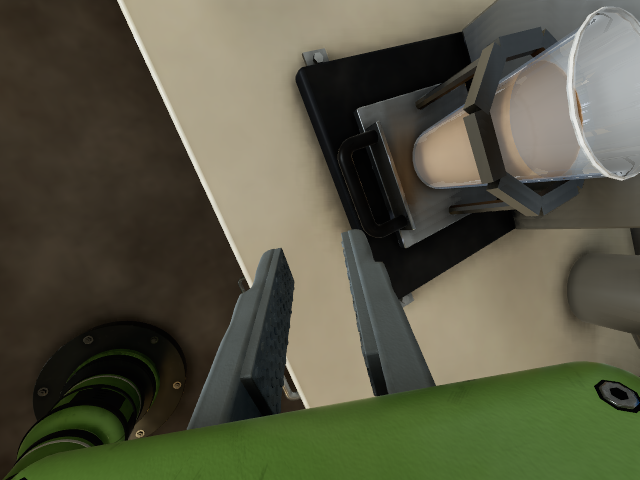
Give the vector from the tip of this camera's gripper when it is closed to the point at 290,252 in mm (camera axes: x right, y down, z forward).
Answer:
(-26, 9, 106)

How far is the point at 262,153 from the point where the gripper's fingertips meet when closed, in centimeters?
13.4

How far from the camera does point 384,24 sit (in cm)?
28.3

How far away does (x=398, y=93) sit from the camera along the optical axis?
267 mm

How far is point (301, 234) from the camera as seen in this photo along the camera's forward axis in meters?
0.26

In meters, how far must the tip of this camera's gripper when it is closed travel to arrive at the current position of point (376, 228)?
0.10

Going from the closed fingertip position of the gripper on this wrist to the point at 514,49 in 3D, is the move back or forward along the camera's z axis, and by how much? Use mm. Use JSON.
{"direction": "forward", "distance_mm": 26}

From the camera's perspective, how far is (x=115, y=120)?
91.0 cm

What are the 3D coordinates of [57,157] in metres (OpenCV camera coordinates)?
(-0.844, -0.265, 0.858)

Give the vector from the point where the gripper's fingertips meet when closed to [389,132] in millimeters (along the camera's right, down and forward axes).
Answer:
(68, -105, 107)

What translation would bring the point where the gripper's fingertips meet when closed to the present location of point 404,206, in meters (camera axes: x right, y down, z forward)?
(0.077, -0.033, 0.092)

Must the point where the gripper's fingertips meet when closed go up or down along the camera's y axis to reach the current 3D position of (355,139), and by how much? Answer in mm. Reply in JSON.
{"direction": "up", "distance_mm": 87}

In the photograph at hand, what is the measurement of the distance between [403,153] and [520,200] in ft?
0.37

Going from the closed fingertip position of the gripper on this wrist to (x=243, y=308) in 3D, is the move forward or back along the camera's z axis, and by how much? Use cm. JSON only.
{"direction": "back", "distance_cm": 5.2}

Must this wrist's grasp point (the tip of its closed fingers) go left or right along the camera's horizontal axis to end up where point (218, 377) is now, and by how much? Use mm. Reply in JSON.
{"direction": "left", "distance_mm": 25}

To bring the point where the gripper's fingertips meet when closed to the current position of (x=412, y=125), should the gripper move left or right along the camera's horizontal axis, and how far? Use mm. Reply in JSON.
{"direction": "right", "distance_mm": 93}

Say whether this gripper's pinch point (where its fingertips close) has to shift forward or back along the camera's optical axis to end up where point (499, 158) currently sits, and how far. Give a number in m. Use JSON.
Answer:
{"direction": "forward", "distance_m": 0.023}

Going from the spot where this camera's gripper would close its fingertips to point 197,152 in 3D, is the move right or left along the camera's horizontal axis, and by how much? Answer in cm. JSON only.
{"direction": "left", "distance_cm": 10.0}

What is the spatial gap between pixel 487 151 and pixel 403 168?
3.84 inches

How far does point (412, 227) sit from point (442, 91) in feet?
0.40
